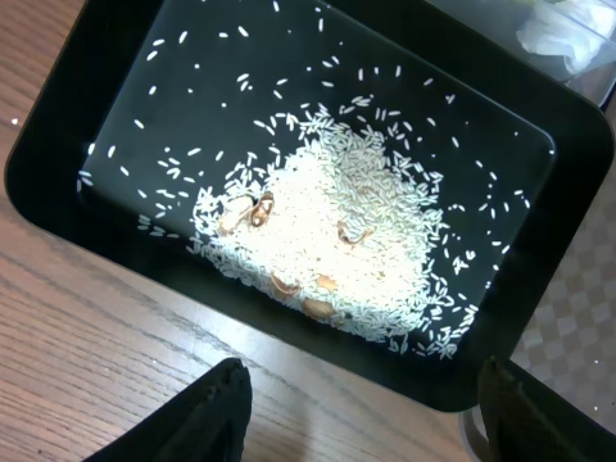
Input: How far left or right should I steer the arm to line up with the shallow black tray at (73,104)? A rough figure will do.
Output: 148 millimeters left
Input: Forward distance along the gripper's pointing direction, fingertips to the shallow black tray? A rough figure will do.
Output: roughly 149 millimeters
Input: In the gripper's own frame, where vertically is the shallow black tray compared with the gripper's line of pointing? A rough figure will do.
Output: 37 millimeters up
